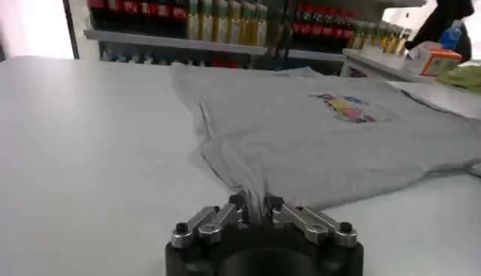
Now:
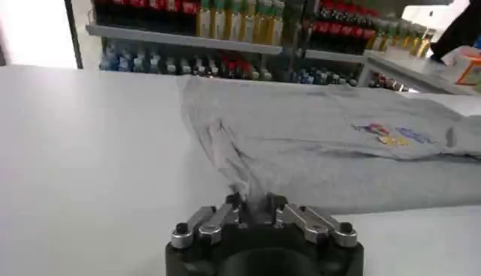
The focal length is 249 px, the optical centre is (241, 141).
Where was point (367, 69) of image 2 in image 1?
[346, 66]
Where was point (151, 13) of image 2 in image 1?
[144, 18]
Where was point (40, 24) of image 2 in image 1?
[41, 32]
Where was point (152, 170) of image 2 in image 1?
[133, 122]
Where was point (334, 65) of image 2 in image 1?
[318, 65]
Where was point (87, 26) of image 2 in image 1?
[85, 31]
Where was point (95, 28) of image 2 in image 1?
[92, 33]
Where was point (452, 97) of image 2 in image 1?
[413, 84]
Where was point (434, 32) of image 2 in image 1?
[410, 32]
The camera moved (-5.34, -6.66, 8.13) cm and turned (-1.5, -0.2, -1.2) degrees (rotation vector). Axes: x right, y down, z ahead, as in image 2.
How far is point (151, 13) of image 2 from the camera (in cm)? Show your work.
Match in image 1: (144, 18)
Lens distortion: small
Without the rotation = (144, 18) rotated by (1.5, 0.2, 1.2) degrees = (146, 8)
Disparity in x = 146 − 151 = -5 px, too small to triangulate
Estimated depth ≈ 108.7 cm
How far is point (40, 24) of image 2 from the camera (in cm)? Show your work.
Match in image 1: (41, 32)
Lens distortion: small
Without the rotation = (41, 32) rotated by (1.5, 0.2, 1.2) degrees = (42, 20)
Disparity in y = 20 − 24 = -4 px, too small to triangulate
Estimated depth ≈ 149.3 cm
